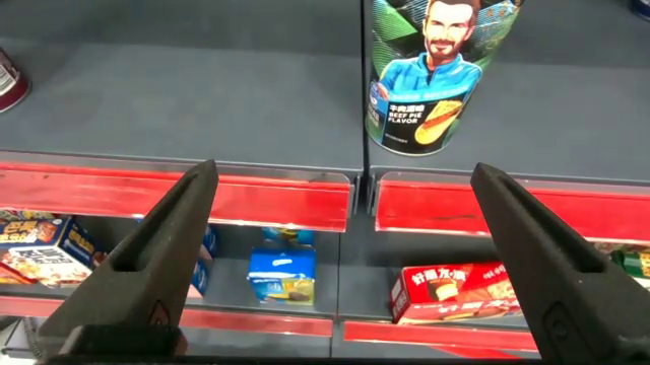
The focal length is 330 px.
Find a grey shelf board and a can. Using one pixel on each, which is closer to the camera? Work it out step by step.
Grey shelf board: pixel (190, 80), depth ≈ 29.9 cm
Can: pixel (439, 37), depth ≈ 16.8 cm
Depths: 16.8 < 29.9
Closer to the camera: can
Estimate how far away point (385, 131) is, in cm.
22.6
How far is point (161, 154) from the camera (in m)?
0.250
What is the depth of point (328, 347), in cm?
57.6
